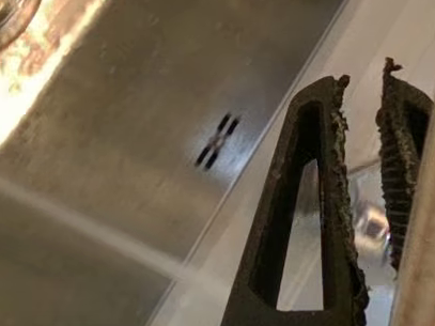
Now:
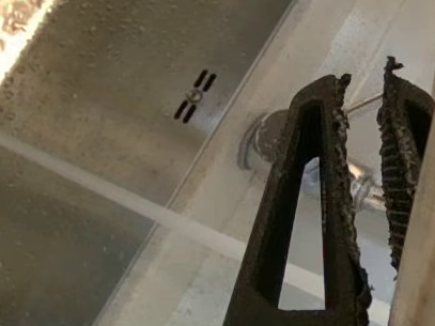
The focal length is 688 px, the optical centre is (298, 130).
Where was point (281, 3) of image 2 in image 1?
[307, 44]
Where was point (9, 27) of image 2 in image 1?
[25, 69]
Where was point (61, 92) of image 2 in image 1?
[78, 137]
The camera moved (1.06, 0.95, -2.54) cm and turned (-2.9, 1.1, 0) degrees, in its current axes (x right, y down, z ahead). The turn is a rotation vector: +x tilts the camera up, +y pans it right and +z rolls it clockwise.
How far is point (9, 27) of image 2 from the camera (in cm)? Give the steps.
Match in image 1: (25, 69)
Lens distortion: small
Without the rotation = (25, 69) rotated by (2.9, -1.1, 0) degrees = (8, 33)
Shift in y = 33 - 27 = 6 px, too small to triangulate
Estimated depth ≈ 56.2 cm
